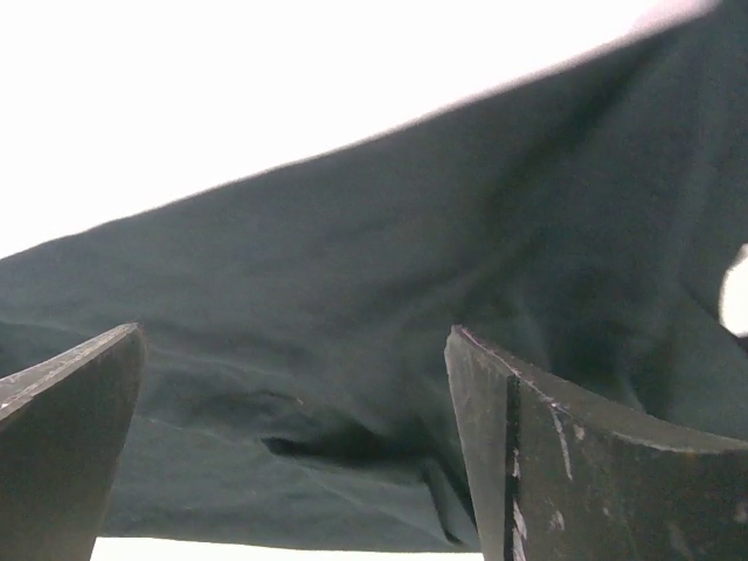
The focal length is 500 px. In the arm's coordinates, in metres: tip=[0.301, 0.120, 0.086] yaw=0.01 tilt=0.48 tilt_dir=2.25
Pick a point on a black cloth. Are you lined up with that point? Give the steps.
Black cloth: at (546, 216)
Where the gripper would land: (348, 242)
Offset right in the picture ≈ 0.071 m
Offset up in the picture ≈ 0.020 m
Picture right, in the arm's axes = (cos(yaw), sin(yaw)) = (cos(0.01), sin(0.01)) = (1.000, 0.010)
Picture up, in the arm's axes = (-sin(yaw), cos(yaw)) = (-0.010, 1.000)
Move = offset right · picture right + offset up · picture up = 0.071 · (1.000, 0.010) + 0.020 · (-0.010, 1.000) = (0.071, 0.021) m
Target = tip + move = (0.301, 0.120) + (0.071, 0.021) = (0.372, 0.141) m
Distance to move = √(0.071² + 0.021²) = 0.074 m
Lined up (within 0.02 m)? 0.074 ≥ 0.02, so no
